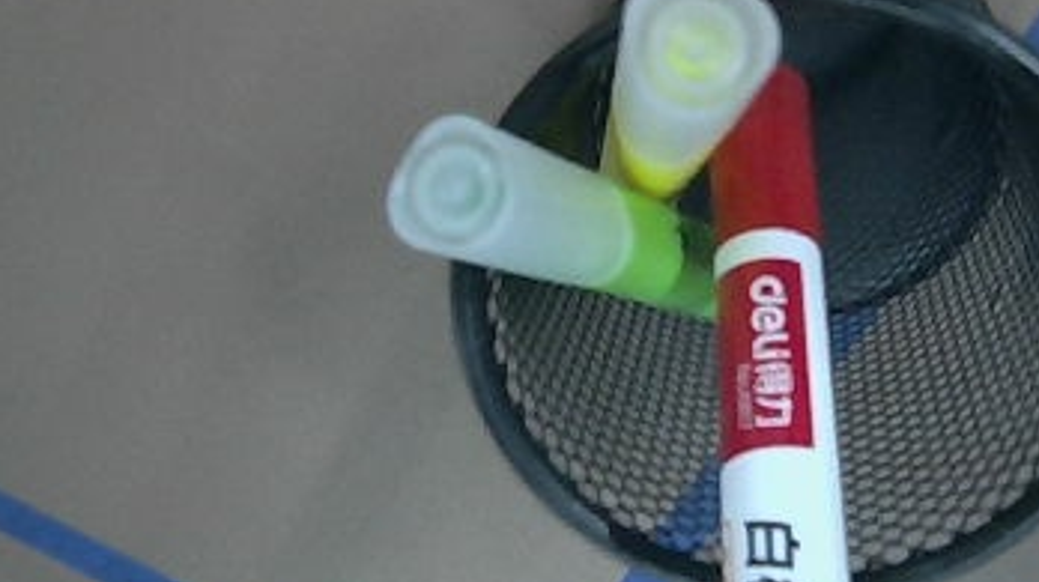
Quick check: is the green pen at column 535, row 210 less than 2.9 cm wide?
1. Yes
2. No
1
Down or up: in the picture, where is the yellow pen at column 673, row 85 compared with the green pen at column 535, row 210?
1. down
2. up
2
